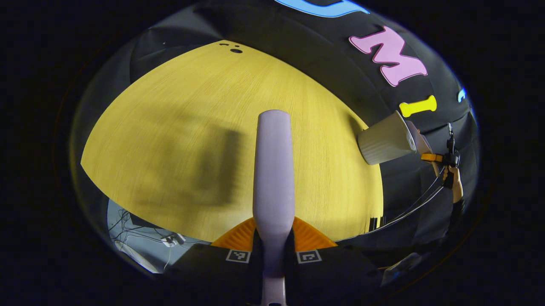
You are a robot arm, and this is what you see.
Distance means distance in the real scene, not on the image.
The distance separating the spot at pixel (299,257) and the spot at pixel (350,208) is roughly 40.5 cm.
In the comparison between the spot at pixel (185,240) and the spot at pixel (228,56), the closer to the camera is the spot at pixel (228,56).
The camera is separated from the spot at pixel (303,194) by 28.5 cm.
The range from the camera to the spot at pixel (188,72) is 24.2 cm.
In camera coordinates, the spot at pixel (350,208) has a depth of 36.2 cm.
Between the spot at pixel (299,257) and the spot at pixel (210,206), the lens is nearest to the spot at pixel (299,257).
